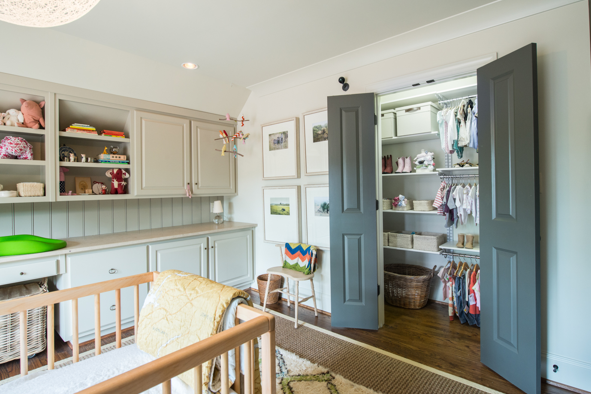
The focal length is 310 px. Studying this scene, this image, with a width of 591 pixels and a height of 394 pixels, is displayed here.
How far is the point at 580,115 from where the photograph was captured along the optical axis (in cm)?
183

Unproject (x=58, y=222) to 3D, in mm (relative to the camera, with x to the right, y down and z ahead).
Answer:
(-2159, 229, 2733)

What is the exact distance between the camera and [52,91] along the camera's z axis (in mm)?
2381

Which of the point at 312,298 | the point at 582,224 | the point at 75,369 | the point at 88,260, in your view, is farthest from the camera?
the point at 312,298

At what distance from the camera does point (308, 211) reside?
316cm

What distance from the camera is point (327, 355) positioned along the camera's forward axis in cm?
227

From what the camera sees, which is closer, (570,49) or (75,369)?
(75,369)

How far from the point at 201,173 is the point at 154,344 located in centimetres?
238

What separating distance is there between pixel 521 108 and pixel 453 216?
1353 mm

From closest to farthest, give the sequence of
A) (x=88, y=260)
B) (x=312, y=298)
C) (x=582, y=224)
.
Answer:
(x=582, y=224), (x=88, y=260), (x=312, y=298)

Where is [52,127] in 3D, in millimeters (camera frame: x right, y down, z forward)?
(-1952, -558, 2398)

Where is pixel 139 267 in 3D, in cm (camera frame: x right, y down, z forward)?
(-139, 63, 270)

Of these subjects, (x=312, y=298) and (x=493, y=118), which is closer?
(x=493, y=118)

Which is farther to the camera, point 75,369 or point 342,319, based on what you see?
point 342,319

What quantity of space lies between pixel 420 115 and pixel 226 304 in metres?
2.72

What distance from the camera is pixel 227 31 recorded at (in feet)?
7.40

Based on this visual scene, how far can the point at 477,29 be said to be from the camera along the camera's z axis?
2169mm

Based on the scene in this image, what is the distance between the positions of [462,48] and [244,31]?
161cm

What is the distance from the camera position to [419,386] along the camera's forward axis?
6.26 feet

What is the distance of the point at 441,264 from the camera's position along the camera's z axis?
3.35m

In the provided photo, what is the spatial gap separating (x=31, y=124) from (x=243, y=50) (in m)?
1.76

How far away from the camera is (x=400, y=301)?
316 centimetres

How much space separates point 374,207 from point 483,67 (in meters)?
1.23
